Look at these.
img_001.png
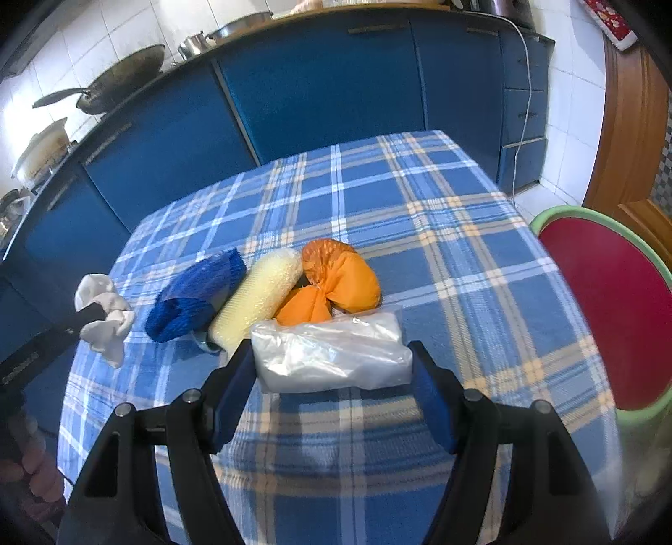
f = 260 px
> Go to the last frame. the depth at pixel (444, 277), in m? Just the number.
0.159
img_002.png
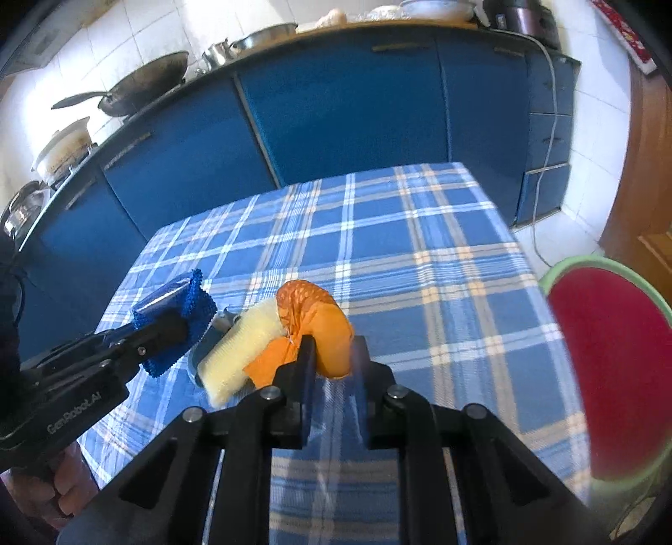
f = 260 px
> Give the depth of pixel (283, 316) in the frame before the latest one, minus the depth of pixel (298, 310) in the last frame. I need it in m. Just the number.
0.026
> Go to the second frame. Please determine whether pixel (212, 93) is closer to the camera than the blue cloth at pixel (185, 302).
Nope.
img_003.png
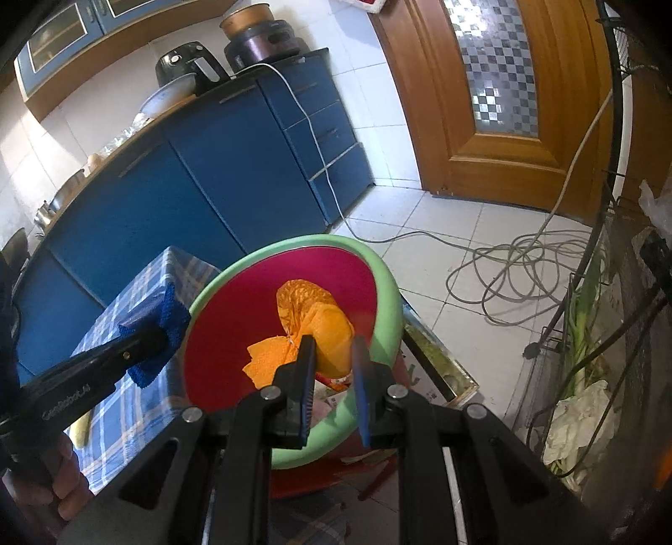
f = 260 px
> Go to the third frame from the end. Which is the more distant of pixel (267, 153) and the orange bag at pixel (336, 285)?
pixel (267, 153)
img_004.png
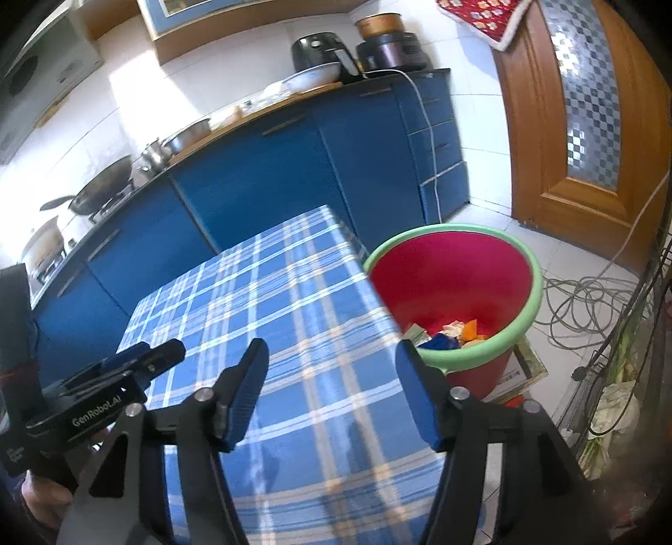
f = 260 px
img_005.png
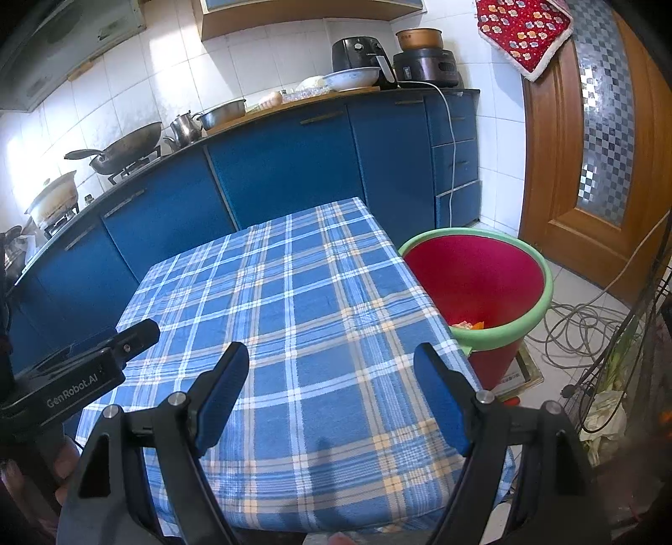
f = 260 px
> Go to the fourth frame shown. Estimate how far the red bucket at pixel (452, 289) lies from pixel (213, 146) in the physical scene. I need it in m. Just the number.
0.695
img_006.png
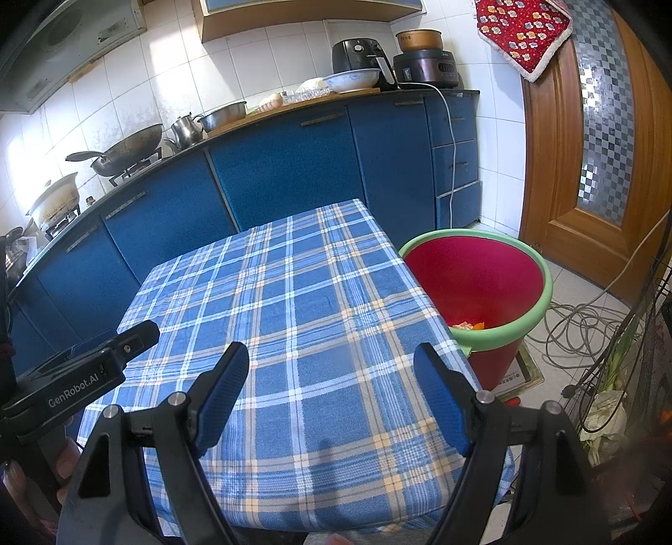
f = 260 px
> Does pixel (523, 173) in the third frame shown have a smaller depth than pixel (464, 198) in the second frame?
Nope.
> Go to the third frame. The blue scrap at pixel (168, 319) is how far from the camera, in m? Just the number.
0.149
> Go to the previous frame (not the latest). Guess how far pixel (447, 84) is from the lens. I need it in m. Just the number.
0.841
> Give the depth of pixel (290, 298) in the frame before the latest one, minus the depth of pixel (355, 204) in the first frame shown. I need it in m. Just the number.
0.102
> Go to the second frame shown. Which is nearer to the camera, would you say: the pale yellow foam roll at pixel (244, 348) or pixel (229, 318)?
pale yellow foam roll at pixel (244, 348)
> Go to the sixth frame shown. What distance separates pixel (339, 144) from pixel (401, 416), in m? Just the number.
0.810
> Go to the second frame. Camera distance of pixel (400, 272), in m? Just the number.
0.201
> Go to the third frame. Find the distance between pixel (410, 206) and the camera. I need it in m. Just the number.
1.112
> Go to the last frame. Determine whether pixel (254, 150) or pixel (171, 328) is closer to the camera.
pixel (171, 328)
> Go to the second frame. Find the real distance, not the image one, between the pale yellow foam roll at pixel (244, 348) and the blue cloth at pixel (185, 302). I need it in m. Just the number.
0.049
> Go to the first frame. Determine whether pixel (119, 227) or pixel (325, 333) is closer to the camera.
pixel (325, 333)
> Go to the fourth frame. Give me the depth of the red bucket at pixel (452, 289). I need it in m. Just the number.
0.445
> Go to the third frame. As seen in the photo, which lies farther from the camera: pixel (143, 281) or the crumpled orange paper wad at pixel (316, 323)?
pixel (143, 281)
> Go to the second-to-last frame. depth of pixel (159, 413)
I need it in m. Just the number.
0.060
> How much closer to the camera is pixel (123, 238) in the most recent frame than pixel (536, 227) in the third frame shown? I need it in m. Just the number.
0.189
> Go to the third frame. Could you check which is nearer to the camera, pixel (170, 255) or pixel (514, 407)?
pixel (170, 255)
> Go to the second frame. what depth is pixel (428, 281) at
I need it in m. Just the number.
0.188
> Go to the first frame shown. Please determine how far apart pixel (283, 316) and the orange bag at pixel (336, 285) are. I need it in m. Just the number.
0.038
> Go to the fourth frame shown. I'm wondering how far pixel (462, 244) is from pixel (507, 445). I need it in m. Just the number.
0.377
